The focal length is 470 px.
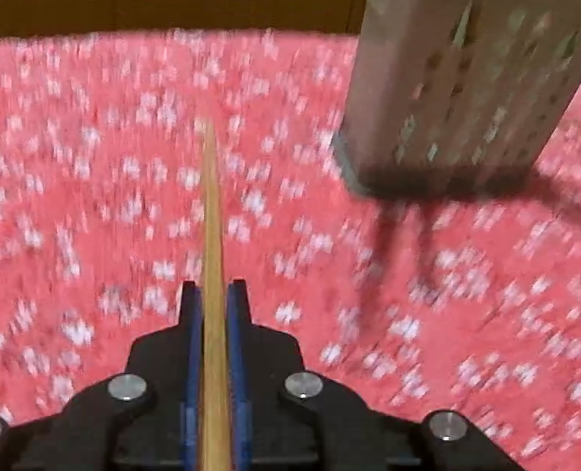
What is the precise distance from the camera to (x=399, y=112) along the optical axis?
8.46 inches

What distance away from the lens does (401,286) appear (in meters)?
0.224

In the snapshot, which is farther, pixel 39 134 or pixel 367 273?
pixel 39 134

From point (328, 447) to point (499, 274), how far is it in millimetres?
198

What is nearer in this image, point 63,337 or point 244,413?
point 244,413

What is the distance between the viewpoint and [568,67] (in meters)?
0.208

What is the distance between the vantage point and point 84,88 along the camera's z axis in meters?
0.284

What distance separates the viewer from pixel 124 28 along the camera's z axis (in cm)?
124.7

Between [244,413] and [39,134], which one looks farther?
[39,134]

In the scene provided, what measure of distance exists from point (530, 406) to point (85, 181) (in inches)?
10.03

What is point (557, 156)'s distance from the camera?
31.8 centimetres

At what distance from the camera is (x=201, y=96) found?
0.969ft

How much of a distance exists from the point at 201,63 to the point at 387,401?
259 mm

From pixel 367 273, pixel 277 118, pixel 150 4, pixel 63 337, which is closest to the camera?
pixel 63 337

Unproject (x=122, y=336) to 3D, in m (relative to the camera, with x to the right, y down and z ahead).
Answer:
(-0.069, 0.044, 0.185)

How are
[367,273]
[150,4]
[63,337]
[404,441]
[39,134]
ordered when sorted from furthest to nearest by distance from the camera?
[150,4]
[39,134]
[367,273]
[63,337]
[404,441]

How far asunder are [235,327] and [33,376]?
0.116 metres

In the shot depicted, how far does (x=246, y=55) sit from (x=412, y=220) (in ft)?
0.598

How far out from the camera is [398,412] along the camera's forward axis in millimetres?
183

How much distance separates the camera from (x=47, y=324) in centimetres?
18.0

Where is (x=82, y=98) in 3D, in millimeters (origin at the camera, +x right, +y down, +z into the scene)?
(-137, -90, 277)

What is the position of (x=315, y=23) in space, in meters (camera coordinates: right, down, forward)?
(0.096, -0.675, 1.398)

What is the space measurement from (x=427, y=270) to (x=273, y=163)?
10.5 cm
